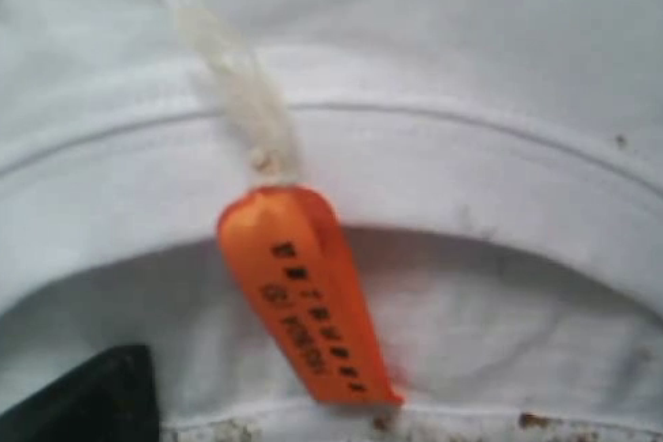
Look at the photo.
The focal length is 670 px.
distance from fingertips to the orange tag	33 mm
the T-shirt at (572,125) lateral side vs the fingertips	Right
vertical error from the gripper axis to the T-shirt, wrist view	Up 50 mm
